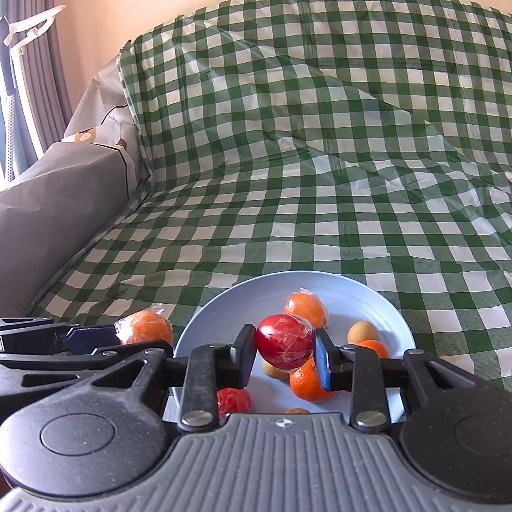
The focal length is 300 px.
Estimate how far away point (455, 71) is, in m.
0.453
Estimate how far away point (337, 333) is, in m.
0.263
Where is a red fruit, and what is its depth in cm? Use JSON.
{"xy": [284, 340], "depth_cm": 13.2}
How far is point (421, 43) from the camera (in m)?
0.444
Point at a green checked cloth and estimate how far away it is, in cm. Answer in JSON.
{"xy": [416, 150], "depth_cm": 50.9}
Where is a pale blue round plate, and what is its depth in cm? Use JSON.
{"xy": [348, 301], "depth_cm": 28.2}
